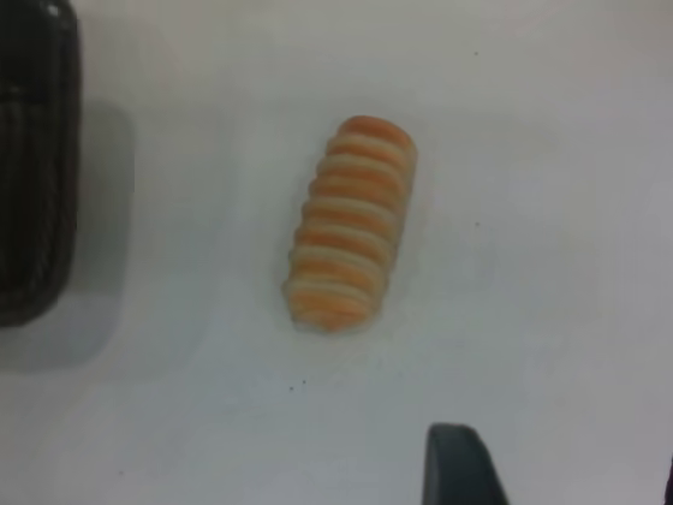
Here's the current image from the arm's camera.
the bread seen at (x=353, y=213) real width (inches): 2.5
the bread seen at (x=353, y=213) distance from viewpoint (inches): 17.6
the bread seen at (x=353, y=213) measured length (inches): 5.6
